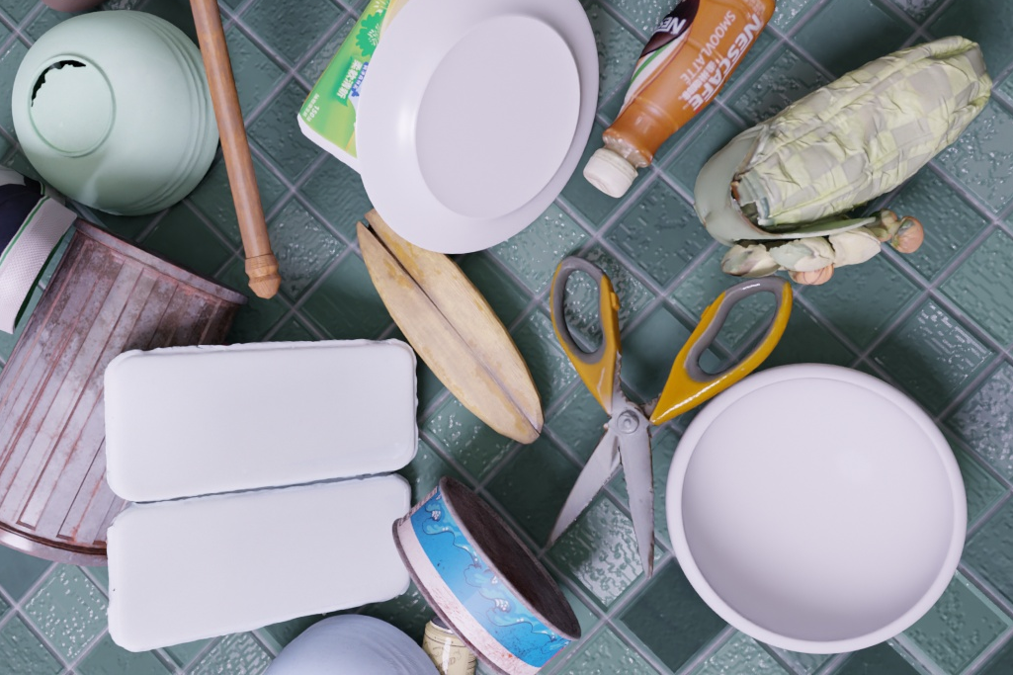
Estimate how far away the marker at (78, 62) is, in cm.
68.2
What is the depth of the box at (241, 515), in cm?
58.4
